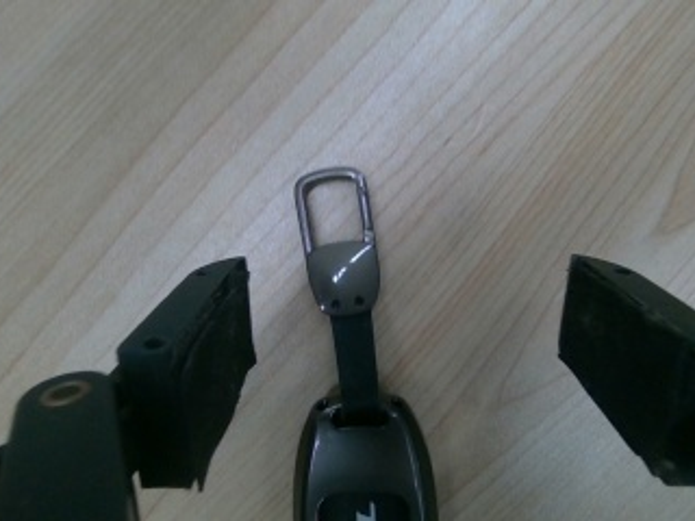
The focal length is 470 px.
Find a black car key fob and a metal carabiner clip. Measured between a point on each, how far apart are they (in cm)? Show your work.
Black car key fob: at (363, 472), depth ≈ 12.9 cm
Metal carabiner clip: at (344, 272), depth ≈ 13.3 cm
Offset in the image plane ≈ 5.5 cm
Depth offset = 13.3 − 12.9 = 0.4 cm
Distance = √(offset in the image plane² + depth offset²) = √(5.5² + 0.4²) = 5.5 cm
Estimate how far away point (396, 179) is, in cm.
14.2
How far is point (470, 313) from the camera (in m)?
0.144
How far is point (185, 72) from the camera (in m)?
0.142
